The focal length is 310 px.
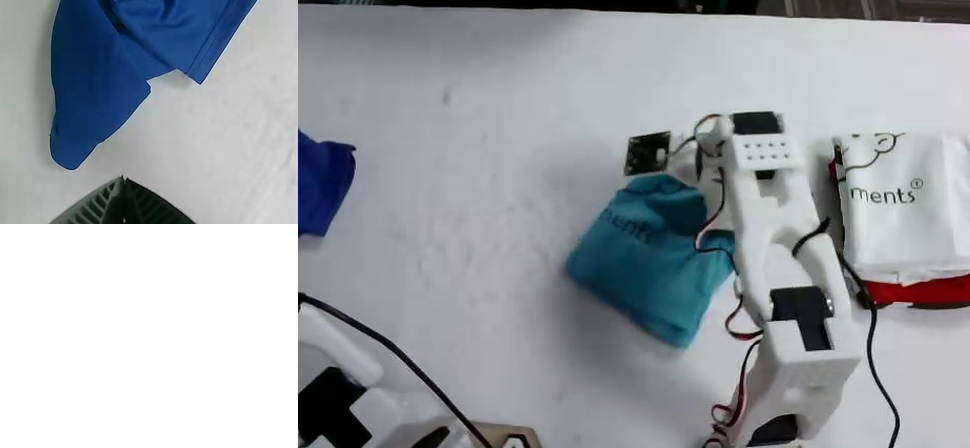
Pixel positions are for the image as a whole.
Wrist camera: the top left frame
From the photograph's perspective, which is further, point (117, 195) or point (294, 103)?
point (294, 103)

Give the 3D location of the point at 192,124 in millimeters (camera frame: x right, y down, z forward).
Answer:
(40, 11, 286)

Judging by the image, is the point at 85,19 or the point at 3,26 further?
the point at 3,26

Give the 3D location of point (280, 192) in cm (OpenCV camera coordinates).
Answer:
(11.5, 7.0, 26.8)

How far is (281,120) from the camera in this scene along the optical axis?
273mm

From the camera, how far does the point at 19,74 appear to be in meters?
0.32

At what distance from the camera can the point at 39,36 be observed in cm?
32.0

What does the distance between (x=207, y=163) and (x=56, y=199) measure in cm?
15.5

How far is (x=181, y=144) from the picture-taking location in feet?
0.94

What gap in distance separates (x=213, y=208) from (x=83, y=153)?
0.13m

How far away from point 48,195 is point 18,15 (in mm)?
189

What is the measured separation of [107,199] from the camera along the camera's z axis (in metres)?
0.11

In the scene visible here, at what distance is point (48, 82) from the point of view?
31.5cm

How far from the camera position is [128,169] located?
0.29 metres

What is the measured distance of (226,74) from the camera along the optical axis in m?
0.28

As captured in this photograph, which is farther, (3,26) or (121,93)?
(3,26)
